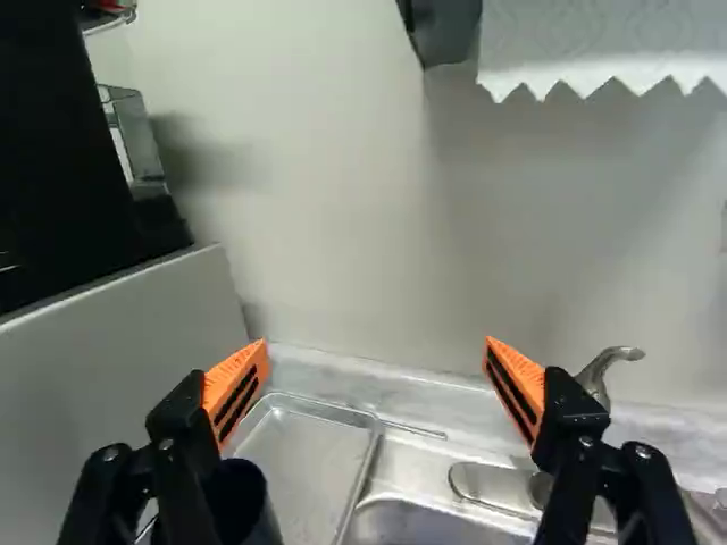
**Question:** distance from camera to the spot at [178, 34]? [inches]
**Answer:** 14.2 inches.

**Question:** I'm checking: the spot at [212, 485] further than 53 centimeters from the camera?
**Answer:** No.

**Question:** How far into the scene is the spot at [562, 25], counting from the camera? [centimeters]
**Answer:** It's about 13.2 centimeters away.

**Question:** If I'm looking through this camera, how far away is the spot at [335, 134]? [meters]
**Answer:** Its depth is about 0.358 meters.

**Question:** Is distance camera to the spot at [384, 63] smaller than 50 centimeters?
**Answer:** Yes.

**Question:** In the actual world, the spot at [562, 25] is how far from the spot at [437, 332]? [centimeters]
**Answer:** Estimated: 36.5 centimeters.

